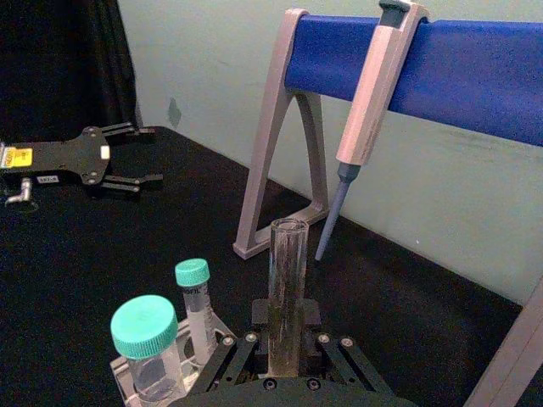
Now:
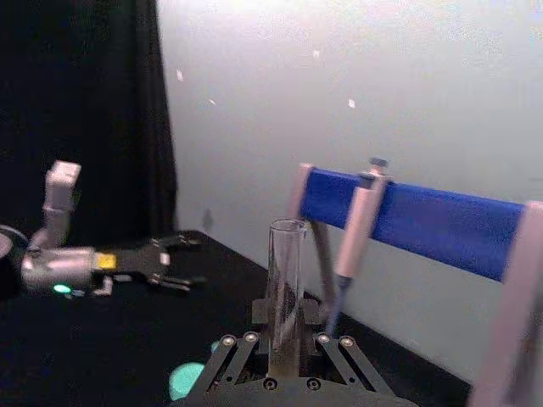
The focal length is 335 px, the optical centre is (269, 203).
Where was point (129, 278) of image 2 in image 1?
[57, 179]
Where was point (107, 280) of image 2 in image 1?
[26, 182]
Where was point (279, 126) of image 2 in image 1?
out of view
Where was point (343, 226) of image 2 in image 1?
[349, 96]
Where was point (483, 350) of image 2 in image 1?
[503, 249]
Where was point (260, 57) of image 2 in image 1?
out of view
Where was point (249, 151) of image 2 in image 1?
[215, 14]
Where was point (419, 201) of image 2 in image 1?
[471, 44]
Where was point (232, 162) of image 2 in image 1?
[195, 33]
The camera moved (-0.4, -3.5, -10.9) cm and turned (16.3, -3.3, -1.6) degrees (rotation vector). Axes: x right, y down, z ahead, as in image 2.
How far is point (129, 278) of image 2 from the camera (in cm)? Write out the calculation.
Same point in image 1: (57, 179)
Lens distortion: small
Corrected for the turn = (57, 179) rotated by (-16.3, 3.3, 1.6) degrees = (79, 269)
Parallax in x = 79 - 129 = -50 px
Pixels from centre = 79 - 269 = -190 px
Depth = (focal length * move right - pixels from centre * move ahead) / parallax = (335 * (-0.4) - (-190) * (-10.9)) / (-50) = (-134 - 2071) / (-50) = -2205 / (-50) = 44.1 cm
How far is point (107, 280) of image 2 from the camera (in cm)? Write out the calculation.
Same point in image 1: (26, 182)
Lens distortion: small
Corrected for the turn = (26, 182) rotated by (-16.3, 3.3, 1.6) degrees = (49, 271)
Parallax in x = 49 - 107 = -58 px
Pixels from centre = 49 - 269 = -220 px
Depth = (focal length * move right - pixels from centre * move ahead) / parallax = (335 * (-0.4) - (-220) * (-10.9)) / (-58) = (-134 - 2398) / (-58) = -2532 / (-58) = 43.7 cm
